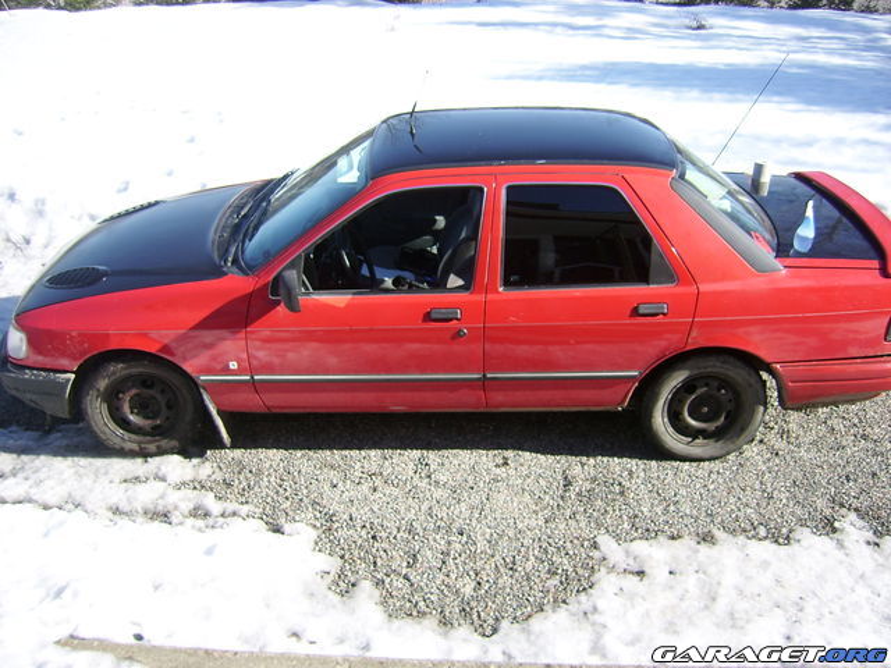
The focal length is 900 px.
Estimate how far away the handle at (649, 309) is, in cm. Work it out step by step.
Edges: (634, 309), (668, 309)
Physical size ≈ 14.6 cm
Size in pixels = 668 − 634 = 34 px
Depth = focal length × physical size ÷ size in pixels = 900 × 14.6 ÷ 34 = 386.5 cm
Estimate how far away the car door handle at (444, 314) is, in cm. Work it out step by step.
Edges: (427, 315), (461, 315)
Physical size ≈ 14.7 cm
Size in pixels = 461 − 427 = 34 px
Depth = focal length × physical size ÷ size in pixels = 900 × 14.7 ÷ 34 = 389.1 cm
